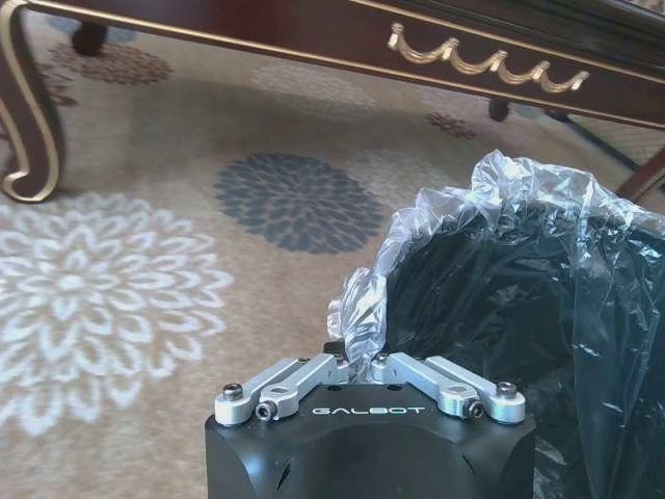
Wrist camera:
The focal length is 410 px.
point-to-point distance the surface at [176, 347]–the surface at [525, 83] ... 0.789 m
the surface at [197, 210] camera range ... 0.781 m
the surface at [436, 43] camera distance ... 0.691 m
the surface at [176, 347] depth ... 0.557 m
point-to-point distance the surface at [69, 201]–the surface at [436, 43] ... 0.690 m
